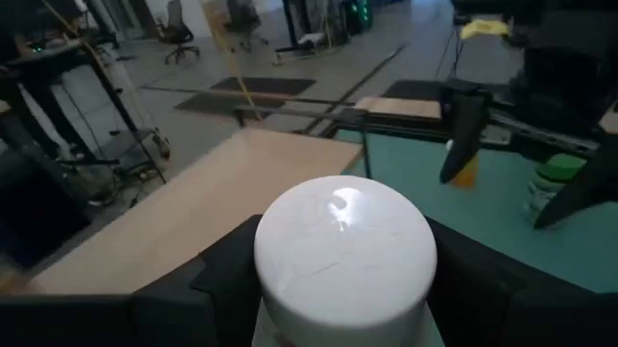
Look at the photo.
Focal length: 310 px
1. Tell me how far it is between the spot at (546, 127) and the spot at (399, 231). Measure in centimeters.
24.1
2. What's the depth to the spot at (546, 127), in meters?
0.249
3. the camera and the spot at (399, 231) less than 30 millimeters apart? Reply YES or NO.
NO
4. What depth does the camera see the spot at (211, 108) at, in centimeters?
324.2
